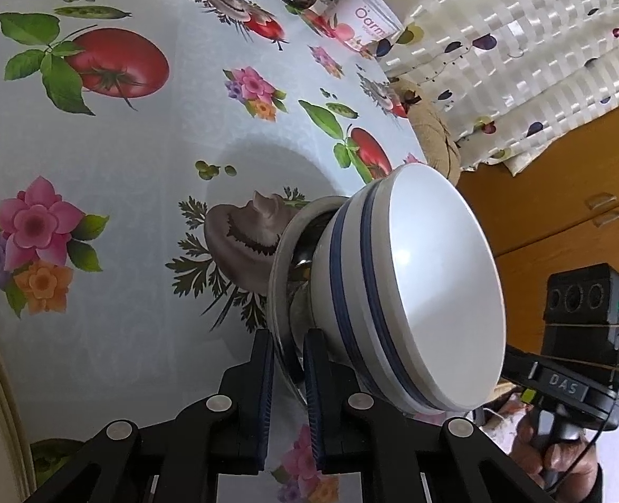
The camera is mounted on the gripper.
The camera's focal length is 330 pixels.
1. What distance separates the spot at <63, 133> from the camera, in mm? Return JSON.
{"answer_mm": 111}
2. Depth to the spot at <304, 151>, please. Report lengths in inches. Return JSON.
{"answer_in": 9.1}
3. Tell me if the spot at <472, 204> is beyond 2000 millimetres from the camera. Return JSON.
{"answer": false}
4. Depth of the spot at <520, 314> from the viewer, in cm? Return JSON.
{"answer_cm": 84.0}
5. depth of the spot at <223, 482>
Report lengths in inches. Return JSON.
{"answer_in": 4.5}
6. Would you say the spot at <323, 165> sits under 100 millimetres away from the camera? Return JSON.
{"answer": false}
